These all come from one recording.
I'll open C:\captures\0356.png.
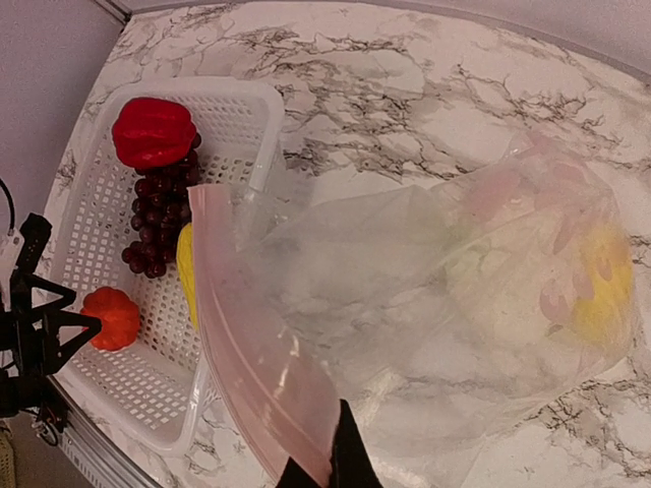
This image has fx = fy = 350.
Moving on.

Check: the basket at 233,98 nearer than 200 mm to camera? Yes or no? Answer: No.
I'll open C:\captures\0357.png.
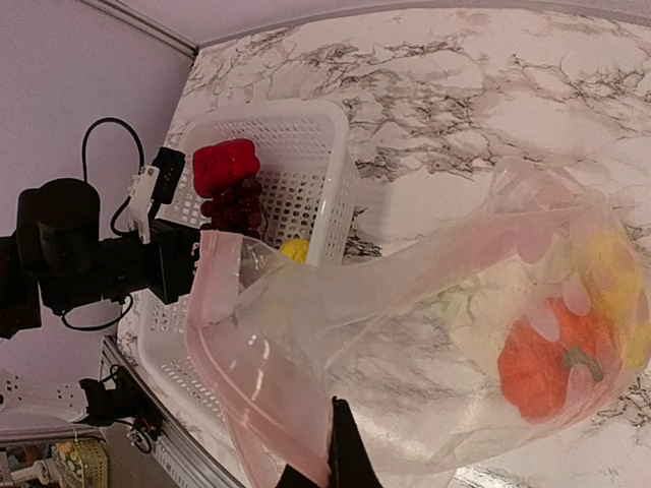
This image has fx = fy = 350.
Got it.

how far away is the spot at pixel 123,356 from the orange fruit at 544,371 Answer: 775 mm.
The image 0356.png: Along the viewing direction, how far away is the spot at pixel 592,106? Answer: 272 mm.
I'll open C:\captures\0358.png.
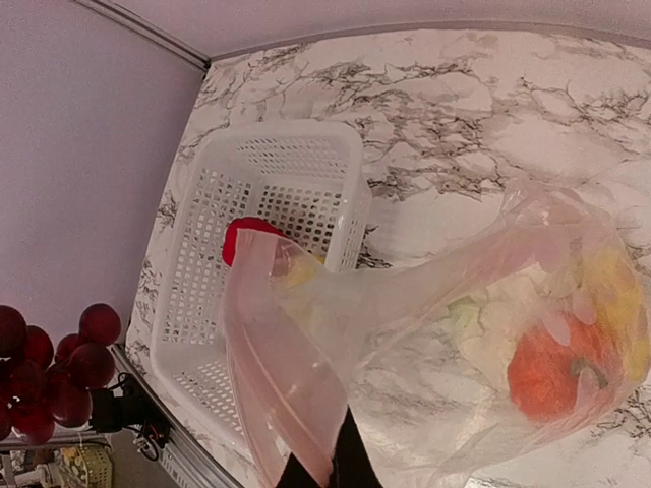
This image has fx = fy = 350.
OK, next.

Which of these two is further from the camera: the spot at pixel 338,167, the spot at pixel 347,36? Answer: The spot at pixel 347,36.
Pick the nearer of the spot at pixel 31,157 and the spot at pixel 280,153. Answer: The spot at pixel 280,153.
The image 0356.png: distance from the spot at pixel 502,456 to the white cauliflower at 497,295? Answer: 161 mm.
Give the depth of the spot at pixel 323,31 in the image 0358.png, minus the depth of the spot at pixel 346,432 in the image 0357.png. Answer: 443 mm.
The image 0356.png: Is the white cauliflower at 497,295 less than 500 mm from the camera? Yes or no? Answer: Yes.
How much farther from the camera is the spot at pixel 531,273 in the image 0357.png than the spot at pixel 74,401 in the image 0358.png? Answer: 162 mm.
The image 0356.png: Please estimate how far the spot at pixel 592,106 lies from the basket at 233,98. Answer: 367 mm.
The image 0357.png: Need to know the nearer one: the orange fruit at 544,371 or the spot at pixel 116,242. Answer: The orange fruit at 544,371.
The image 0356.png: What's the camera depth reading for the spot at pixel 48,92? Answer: 525 mm.
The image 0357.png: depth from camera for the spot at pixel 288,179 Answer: 447 mm.
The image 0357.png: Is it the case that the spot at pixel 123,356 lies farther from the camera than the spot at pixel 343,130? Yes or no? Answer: Yes.
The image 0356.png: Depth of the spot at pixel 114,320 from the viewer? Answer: 354 mm.
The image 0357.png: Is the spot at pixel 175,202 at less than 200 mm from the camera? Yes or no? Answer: No.
